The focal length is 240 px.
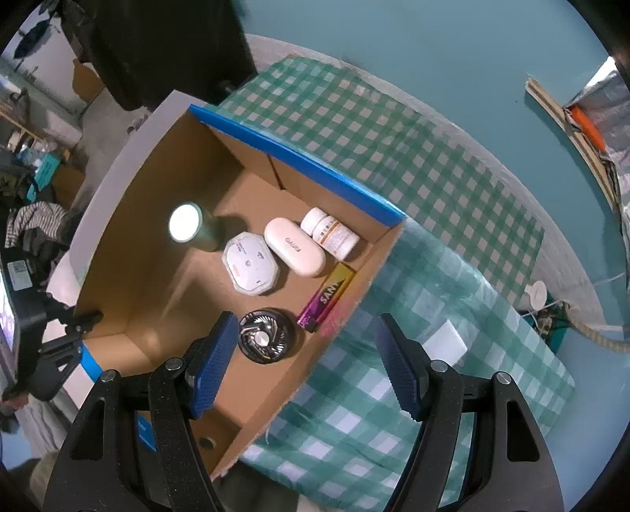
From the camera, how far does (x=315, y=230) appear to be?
237 mm

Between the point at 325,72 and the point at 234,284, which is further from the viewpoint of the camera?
the point at 325,72

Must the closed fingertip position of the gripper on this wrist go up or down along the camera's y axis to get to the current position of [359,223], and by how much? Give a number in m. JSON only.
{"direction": "up", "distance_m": 0.064}

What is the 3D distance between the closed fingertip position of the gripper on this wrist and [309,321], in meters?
0.114

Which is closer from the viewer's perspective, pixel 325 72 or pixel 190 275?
pixel 190 275

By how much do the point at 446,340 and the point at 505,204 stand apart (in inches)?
25.03

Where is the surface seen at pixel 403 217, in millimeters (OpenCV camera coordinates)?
(65, -24, 150)

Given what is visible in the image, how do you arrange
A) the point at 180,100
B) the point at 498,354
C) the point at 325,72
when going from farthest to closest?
1. the point at 325,72
2. the point at 180,100
3. the point at 498,354

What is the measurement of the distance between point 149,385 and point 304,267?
0.613 feet

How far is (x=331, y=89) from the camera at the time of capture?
661 millimetres

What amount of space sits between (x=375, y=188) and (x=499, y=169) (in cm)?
43.7

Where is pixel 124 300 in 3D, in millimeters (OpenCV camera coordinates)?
(-230, 59, 244)

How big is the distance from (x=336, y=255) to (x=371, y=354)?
117 mm

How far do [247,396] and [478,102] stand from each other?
790mm

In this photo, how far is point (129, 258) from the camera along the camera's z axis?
0.728 ft

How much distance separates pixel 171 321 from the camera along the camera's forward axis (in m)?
0.265

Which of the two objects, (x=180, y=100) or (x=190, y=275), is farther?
(x=180, y=100)

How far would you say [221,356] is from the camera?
0.294ft

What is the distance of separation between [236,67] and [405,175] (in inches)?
34.87

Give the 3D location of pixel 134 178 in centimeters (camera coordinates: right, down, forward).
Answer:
(-15.8, -7.0, 17.6)

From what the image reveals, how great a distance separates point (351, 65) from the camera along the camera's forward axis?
61.3 centimetres

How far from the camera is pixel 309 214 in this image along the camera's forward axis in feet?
0.787

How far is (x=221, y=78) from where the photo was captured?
817 millimetres

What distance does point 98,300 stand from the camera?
0.198 meters

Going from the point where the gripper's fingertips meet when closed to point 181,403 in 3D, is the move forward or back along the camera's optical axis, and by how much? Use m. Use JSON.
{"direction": "back", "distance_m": 0.070}

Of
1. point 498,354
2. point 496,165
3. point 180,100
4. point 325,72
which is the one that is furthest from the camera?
point 325,72

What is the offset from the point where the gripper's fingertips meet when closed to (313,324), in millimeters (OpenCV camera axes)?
(7, 35, 111)
